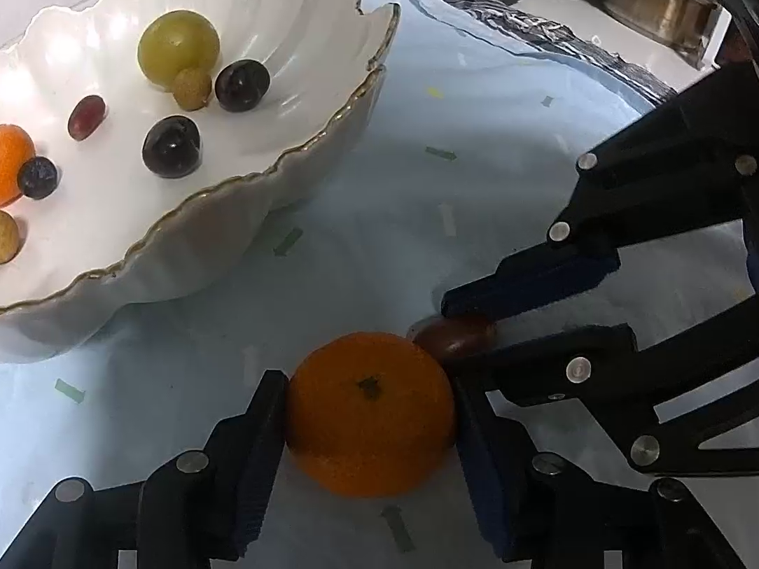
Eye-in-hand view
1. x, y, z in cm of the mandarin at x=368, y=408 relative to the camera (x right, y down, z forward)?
(0.0, 3.1, 9.6)
